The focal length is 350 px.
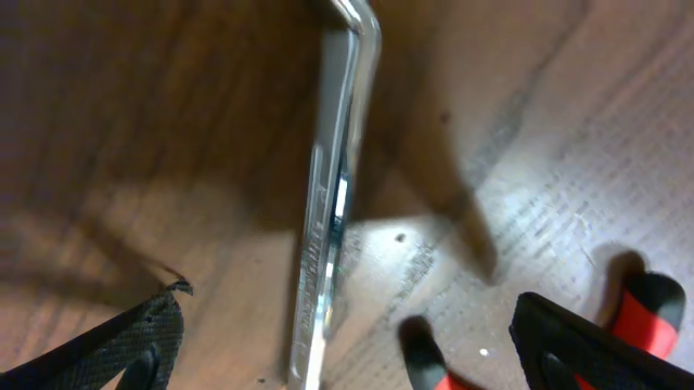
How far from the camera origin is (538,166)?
0.086m

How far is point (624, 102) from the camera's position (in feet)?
0.262

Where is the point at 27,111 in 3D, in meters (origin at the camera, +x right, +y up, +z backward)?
(-0.065, 0.017, -0.071)

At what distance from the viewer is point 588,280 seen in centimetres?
10.5

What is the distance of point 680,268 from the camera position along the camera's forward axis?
10.5 cm

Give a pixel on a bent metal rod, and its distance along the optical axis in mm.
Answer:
(331, 195), 83 mm

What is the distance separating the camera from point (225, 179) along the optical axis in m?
0.081

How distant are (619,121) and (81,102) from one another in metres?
0.119

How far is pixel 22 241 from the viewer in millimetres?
85

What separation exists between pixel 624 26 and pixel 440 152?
1.76 inches

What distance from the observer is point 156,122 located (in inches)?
2.93

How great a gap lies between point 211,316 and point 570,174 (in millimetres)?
104

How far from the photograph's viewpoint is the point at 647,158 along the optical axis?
8.7 centimetres

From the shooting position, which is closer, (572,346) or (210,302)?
(572,346)

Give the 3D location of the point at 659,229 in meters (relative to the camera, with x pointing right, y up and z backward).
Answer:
(0.089, -0.010, -0.098)

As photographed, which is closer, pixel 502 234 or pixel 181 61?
pixel 181 61

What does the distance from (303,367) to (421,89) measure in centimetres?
9.2
